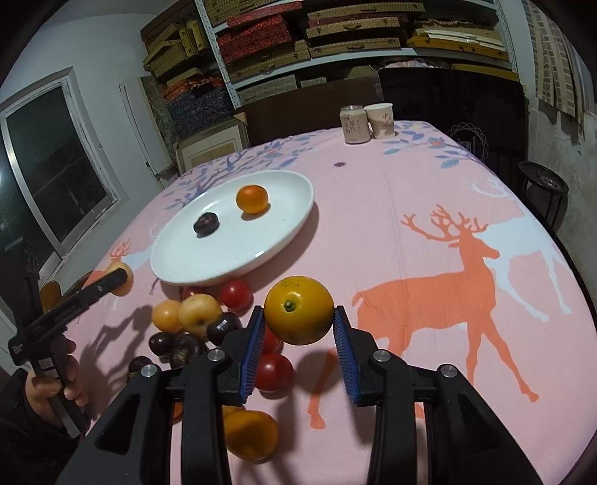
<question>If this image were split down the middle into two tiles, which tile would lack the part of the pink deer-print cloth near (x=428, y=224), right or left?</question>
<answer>Left.</answer>
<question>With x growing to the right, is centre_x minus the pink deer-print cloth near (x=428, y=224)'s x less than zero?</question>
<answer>Yes.</answer>
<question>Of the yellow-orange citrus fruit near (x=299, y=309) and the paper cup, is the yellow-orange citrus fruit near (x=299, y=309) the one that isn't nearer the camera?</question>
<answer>No.</answer>
